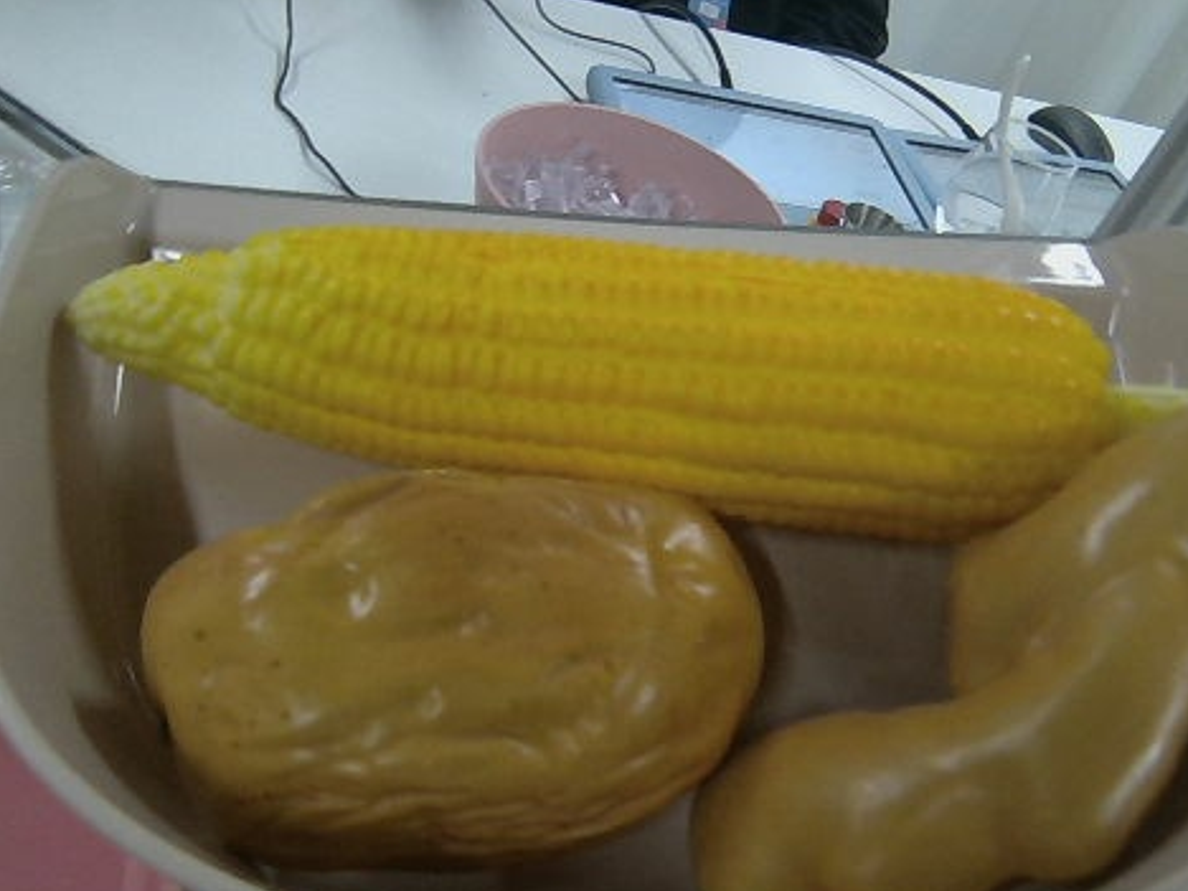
**Question:** If you convert top-origin pixel y to y-up coordinates using y' = height - y, which has the larger y', the corn or the tan ginger root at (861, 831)?
**Answer:** the corn

**Question:** If this photo were cropped to just its right half, would most of the corn survive the crop?
**Answer:** yes

